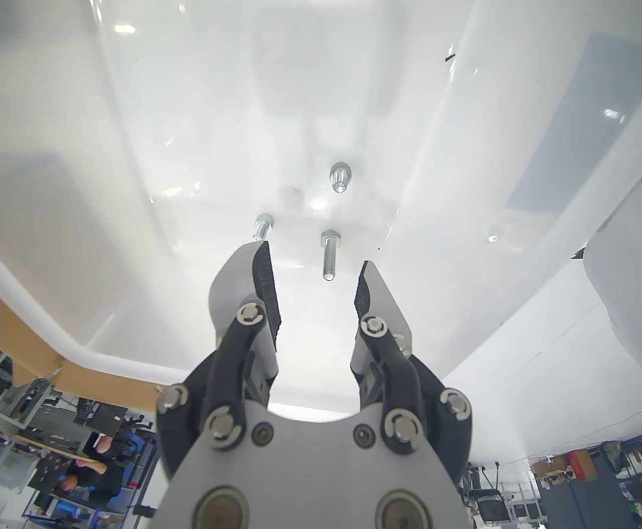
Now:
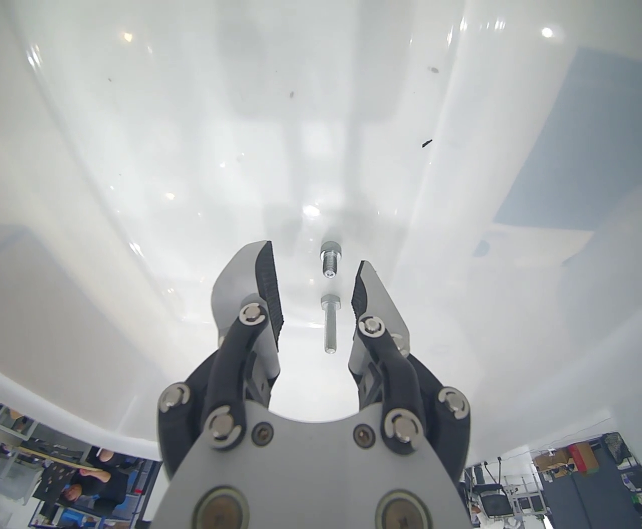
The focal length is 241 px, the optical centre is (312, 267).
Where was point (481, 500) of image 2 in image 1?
[477, 505]
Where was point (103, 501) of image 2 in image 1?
[98, 493]
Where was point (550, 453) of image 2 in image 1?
[549, 459]
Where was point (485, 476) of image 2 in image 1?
[482, 481]
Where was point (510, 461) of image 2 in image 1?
[508, 467]
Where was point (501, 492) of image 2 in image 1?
[499, 497]
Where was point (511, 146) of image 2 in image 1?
[557, 65]
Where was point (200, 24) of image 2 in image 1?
out of view
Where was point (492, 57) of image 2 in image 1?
out of view
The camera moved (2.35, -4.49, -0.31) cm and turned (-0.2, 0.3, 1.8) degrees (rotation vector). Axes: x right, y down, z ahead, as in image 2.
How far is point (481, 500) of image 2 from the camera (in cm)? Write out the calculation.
Same point in image 1: (477, 505)
Lens distortion: too large to triangulate
Depth: about 301.7 cm
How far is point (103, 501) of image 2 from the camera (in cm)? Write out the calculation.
Same point in image 1: (98, 493)
Lens distortion: too large to triangulate
Depth: about 321.2 cm
